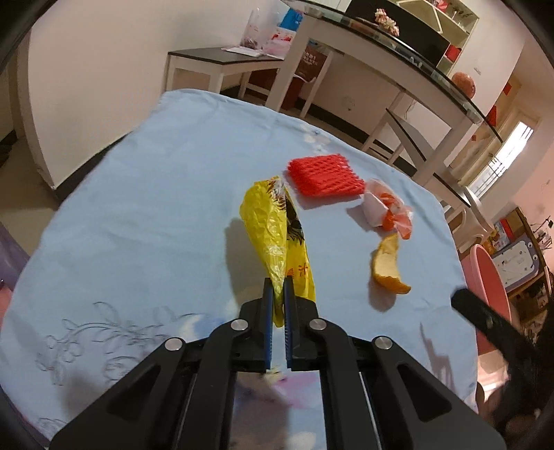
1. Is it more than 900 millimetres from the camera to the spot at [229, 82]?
yes
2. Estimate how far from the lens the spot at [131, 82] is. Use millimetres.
542 millimetres from the camera.
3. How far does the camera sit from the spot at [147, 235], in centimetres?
It's roughly 13.5 centimetres from the lens.
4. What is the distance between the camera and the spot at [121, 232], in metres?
It's roughly 0.127 metres from the lens.
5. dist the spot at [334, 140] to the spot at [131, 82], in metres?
Close to 0.834 metres.
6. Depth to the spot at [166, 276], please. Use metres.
Approximately 0.124 metres.
